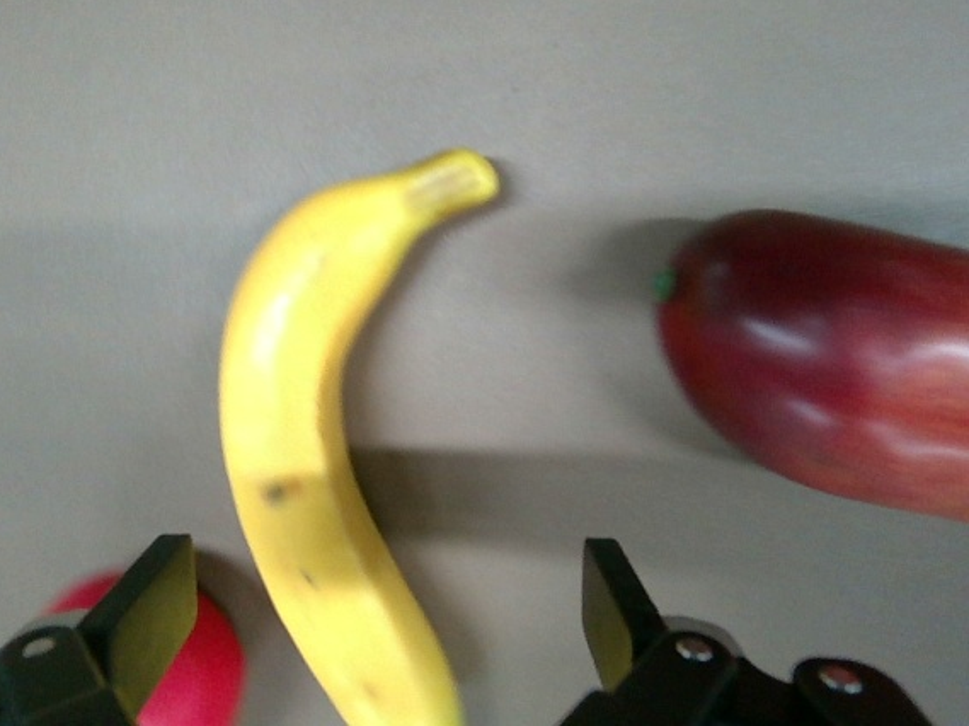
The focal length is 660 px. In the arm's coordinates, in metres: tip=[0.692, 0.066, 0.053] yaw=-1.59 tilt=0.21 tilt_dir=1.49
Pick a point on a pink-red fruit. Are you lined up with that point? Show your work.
Pink-red fruit: pixel (194, 667)
Going straight down, the gripper lands at: (434, 496)
Error right in the picture ≈ -0.068 m
Error up in the picture ≈ -0.043 m
Picture right, in the arm's axes = (cos(yaw), sin(yaw)) = (cos(-1.59), sin(-1.59)) = (-0.019, -1.000)
Picture up, in the arm's axes = (-sin(yaw), cos(yaw)) = (1.000, -0.019)
Move = error right × picture right + error up × picture up = -0.068 × (-0.019, -1.000) + (-0.043) × (1.000, -0.019) = (-0.042, 0.069) m
New position = tip + move = (0.692, 0.066) + (-0.042, 0.069) = (0.650, 0.135) m
Distance to move = √((-0.042)² + 0.069²) = 0.081 m
Lined up (within 0.02 m)? 0.081 ≥ 0.02, so no
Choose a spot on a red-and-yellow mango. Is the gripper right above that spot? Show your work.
Red-and-yellow mango: pixel (833, 360)
Going straight down, the gripper lands at: (434, 496)
Error right in the picture ≈ 0.100 m
Error up in the picture ≈ 0.055 m
Picture right, in the arm's axes = (cos(yaw), sin(yaw)) = (cos(-1.59), sin(-1.59)) = (-0.019, -1.000)
Picture up, in the arm's axes = (-sin(yaw), cos(yaw)) = (1.000, -0.019)
Move = error right × picture right + error up × picture up = 0.100 × (-0.019, -1.000) + 0.055 × (1.000, -0.019) = (0.053, -0.101) m
New position = tip + move = (0.692, 0.066) + (0.053, -0.101) = (0.745, -0.035) m
Distance to move = √(0.053² + (-0.101)²) = 0.114 m
Lined up (within 0.02 m)? 0.114 ≥ 0.02, so no
